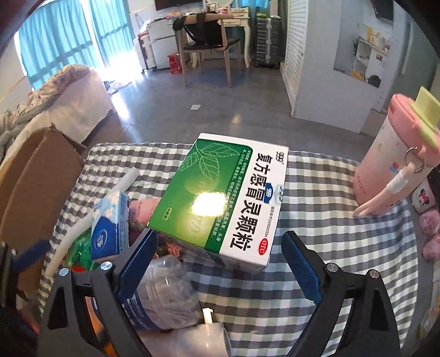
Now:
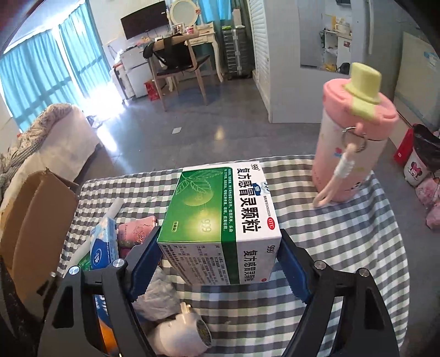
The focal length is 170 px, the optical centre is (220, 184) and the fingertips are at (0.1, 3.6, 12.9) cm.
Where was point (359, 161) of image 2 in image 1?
[411, 181]
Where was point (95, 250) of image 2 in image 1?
[99, 231]
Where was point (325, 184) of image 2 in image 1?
[372, 195]
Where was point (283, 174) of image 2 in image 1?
[325, 174]
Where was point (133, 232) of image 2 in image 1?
[149, 212]
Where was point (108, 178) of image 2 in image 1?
[123, 143]
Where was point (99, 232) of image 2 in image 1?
[107, 208]
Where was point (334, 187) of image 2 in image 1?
[379, 200]
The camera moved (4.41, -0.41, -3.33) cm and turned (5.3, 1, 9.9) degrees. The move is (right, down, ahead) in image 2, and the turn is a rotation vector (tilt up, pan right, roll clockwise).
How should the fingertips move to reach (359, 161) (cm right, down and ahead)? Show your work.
In image 1: (411, 181)
Lens distortion: too large to triangulate
Depth ≈ 11.9 cm
Right of the camera ≈ 13.1 cm
Down from the camera ≈ -2.2 cm
From the fingertips = (right, down, depth) − fingertips = (13.1, -2.2, 11.9) − (0.1, 3.6, 12.9) = (13.0, -5.8, -1.0) cm
If I closed now, would that point be between the fingertips? no
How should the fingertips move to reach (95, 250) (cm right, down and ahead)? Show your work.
In image 1: (99, 231)
Lens distortion: too large to triangulate
Depth ≈ 16.0 cm
Right of the camera ≈ -15.7 cm
Down from the camera ≈ 8.4 cm
From the fingertips = (right, down, depth) − fingertips = (-15.7, 8.4, 16.0) − (0.1, 3.6, 12.9) = (-15.8, 4.8, 3.1) cm
If I closed now, would that point be between the fingertips? no
